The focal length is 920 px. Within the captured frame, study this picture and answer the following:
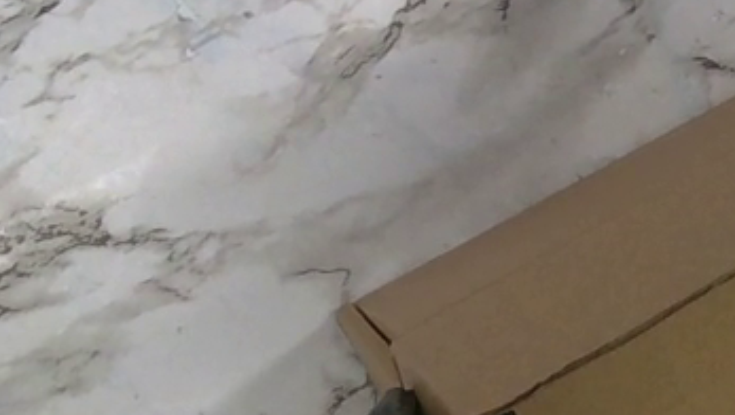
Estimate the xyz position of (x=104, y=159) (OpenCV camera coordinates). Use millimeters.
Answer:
(-63, -11, 238)

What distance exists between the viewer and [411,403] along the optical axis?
5.32 inches

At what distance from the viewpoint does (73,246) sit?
0.237m

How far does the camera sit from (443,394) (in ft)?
0.421

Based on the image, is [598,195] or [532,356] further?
[598,195]

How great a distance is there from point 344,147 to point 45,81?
0.073m

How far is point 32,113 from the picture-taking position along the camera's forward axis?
0.235 metres

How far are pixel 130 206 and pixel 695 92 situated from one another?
15.9cm

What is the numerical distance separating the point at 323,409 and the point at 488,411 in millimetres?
135

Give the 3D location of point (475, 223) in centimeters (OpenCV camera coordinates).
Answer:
(3.0, 0.5, 25.2)

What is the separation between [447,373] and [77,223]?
5.23 inches

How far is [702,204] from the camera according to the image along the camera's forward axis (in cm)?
16.4

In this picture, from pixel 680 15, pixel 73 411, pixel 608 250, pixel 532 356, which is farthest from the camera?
pixel 680 15

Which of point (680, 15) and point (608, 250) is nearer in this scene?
point (608, 250)

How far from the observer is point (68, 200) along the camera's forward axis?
237 mm

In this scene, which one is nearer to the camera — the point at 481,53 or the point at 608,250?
the point at 608,250

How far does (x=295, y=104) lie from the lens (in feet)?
0.801

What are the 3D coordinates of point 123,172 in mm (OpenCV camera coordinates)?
(-59, -8, 239)

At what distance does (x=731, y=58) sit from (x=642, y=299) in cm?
15.6

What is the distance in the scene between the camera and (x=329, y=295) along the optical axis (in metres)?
0.247

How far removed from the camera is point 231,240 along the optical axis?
0.797 ft

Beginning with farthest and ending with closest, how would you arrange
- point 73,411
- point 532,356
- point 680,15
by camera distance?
point 680,15, point 73,411, point 532,356
